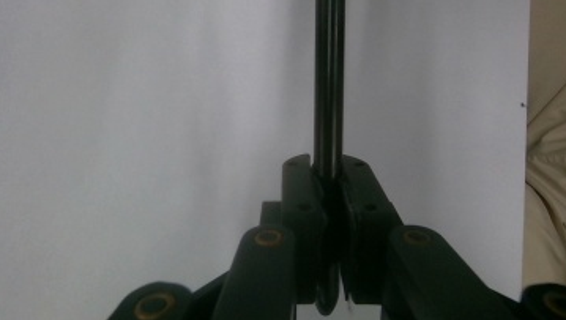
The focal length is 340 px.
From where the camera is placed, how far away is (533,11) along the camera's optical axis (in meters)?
0.279

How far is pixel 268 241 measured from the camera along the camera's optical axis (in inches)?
2.70

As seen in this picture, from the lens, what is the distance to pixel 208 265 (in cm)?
13.0

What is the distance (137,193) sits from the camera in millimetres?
132

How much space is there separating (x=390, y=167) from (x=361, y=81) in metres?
0.041

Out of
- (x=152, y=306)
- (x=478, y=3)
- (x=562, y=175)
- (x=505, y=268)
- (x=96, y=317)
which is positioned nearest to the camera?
(x=152, y=306)

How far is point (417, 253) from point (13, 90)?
15.4 cm

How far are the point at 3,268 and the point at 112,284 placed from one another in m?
0.037

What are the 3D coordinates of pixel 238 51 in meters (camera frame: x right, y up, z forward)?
(-0.019, 0.047, 0.148)

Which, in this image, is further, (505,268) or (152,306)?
(505,268)

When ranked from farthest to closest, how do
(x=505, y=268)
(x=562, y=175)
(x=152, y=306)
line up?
1. (x=562, y=175)
2. (x=505, y=268)
3. (x=152, y=306)

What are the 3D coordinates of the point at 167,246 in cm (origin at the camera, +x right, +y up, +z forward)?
(-4.3, -3.3, 12.9)

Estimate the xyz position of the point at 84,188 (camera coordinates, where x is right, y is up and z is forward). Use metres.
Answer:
(-0.075, -0.011, 0.130)

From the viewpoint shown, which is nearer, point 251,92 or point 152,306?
point 152,306

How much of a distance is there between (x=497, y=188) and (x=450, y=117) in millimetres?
38

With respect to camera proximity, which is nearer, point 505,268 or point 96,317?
point 96,317

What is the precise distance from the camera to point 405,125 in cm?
15.1

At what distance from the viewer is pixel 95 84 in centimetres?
13.8

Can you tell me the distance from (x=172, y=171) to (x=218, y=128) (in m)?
0.025

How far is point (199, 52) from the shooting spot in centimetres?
14.6

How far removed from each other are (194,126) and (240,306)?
97 millimetres

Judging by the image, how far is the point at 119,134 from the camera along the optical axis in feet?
0.444

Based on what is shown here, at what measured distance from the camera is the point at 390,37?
158mm
